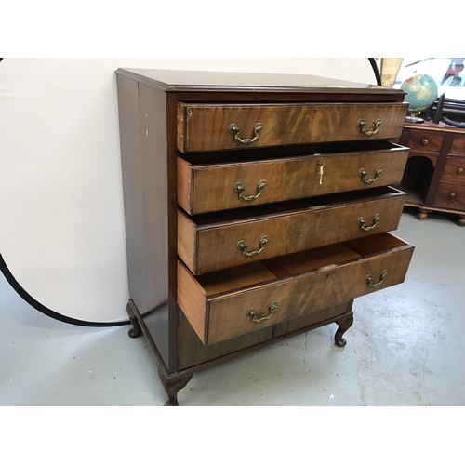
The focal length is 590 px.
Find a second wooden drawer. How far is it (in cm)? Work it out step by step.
Position in the image: (285, 178)
Edge pixels: (178, 191), (405, 163)
Size in the image = √((405 - 178)² + (191 - 163)²) = 229 px
Actual size ≈ 71.8 cm
Depth = focal length · actual size / size in the image = 590 · 71.8 / 229 = 185.0 cm
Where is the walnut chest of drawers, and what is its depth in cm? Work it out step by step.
Position in the image: (253, 208)
Edge pixels: (147, 337), (359, 86)
Size in the image = √((359 - 147)² + (337 - 86)²) = 329 px
Actual size ≈ 107.1 cm
Depth = focal length · actual size / size in the image = 590 · 107.1 / 329 = 192.1 cm
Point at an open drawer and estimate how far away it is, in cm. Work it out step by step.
Position in the image: (289, 285)
Edge pixels: (183, 312), (412, 253)
Size in the image = √((412 - 183)² + (312 - 253)²) = 236 px
Actual size ≈ 79.3 cm
Depth = focal length · actual size / size in the image = 590 · 79.3 / 236 = 198.2 cm
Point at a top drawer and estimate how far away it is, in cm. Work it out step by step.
Position in the image: (283, 125)
Edge pixels: (179, 128), (404, 119)
Size in the image = √((404 - 179)² + (128 - 119)²) = 225 px
Actual size ≈ 68.5 cm
Depth = focal length · actual size / size in the image = 590 · 68.5 / 225 = 179.6 cm
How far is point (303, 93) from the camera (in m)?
1.83
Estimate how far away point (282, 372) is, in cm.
236.4
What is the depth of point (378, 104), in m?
1.97
